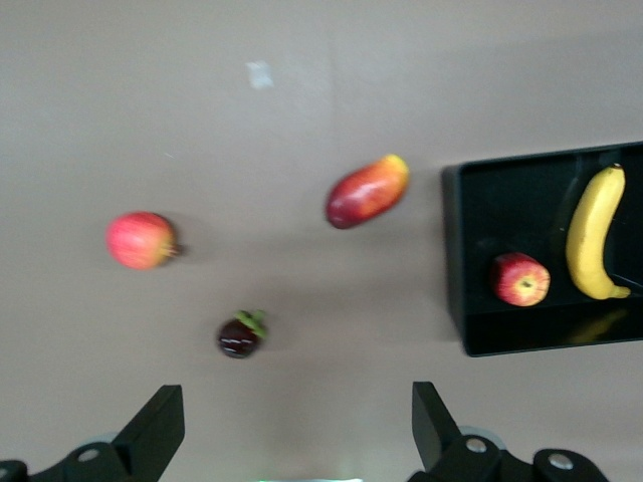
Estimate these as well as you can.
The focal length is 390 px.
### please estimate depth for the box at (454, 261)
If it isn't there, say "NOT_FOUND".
Around 49.9 centimeters.

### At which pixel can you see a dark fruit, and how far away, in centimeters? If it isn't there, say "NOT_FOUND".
(240, 335), 53.8 centimeters

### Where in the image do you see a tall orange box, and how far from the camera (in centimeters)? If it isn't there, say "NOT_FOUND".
NOT_FOUND

